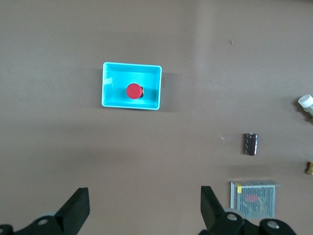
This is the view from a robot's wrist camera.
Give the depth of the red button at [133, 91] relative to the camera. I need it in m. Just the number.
0.461
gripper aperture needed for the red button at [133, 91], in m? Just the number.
0.043
